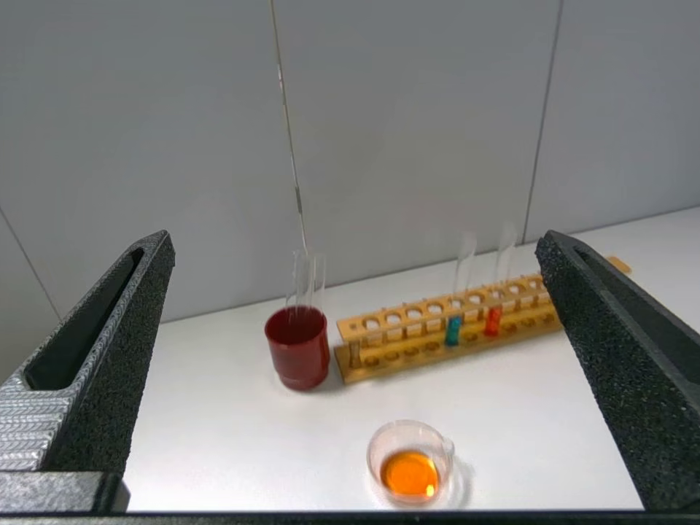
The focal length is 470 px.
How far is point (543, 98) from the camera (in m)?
0.698
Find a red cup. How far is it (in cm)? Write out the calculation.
Pixel: (294, 329)
Endpoints: (293, 306), (301, 389)
Size in pixels = √((301 - 293)² + (389 - 306)²) = 83 px
Actual size ≈ 10.9 cm
Depth = focal length · actual size / size in pixels = 470 · 10.9 / 83 = 61.7 cm
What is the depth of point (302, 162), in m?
0.681
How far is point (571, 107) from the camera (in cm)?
71.6
